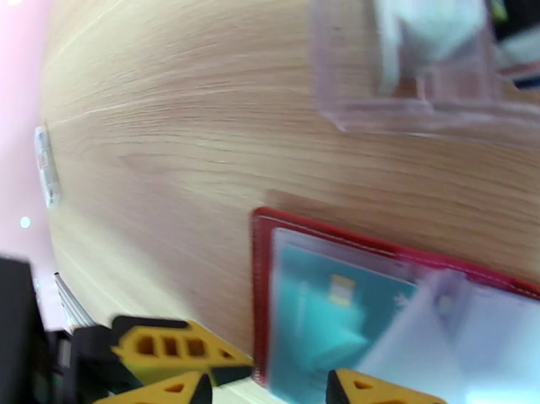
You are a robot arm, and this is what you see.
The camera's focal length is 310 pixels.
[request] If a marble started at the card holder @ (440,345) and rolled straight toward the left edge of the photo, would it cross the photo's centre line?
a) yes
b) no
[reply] a)
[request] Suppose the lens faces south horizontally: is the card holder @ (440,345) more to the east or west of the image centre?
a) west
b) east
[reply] a)
